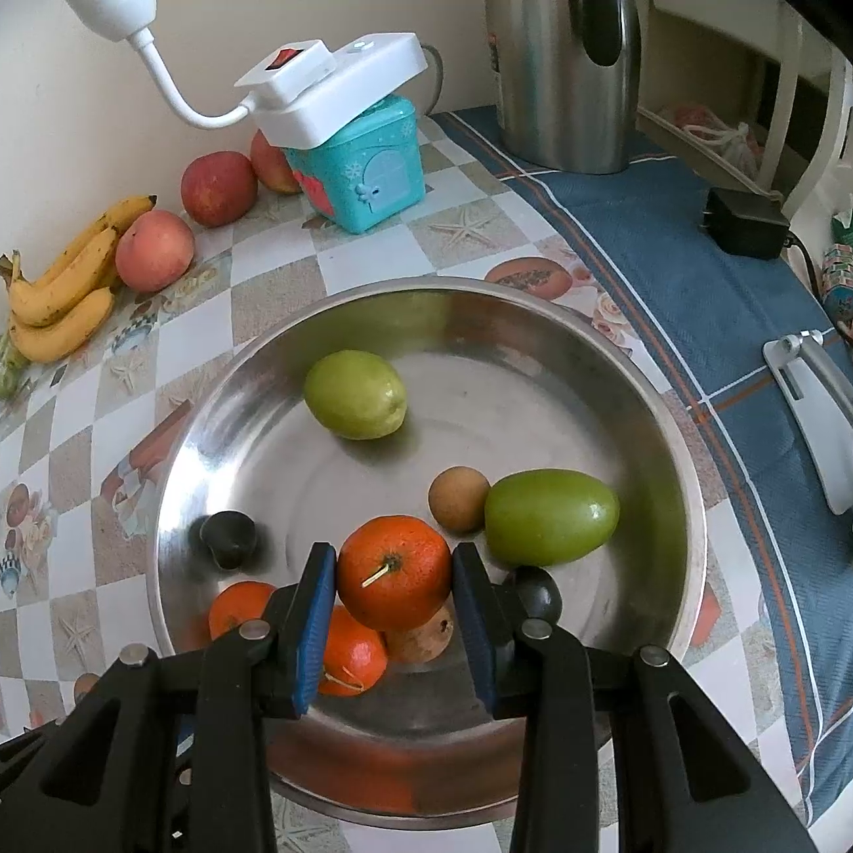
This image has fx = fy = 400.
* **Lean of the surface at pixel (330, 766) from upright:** 32°
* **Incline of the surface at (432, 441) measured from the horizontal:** 3°
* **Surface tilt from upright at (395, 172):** 2°
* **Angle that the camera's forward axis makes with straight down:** 26°
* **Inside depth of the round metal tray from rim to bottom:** 3.2 cm
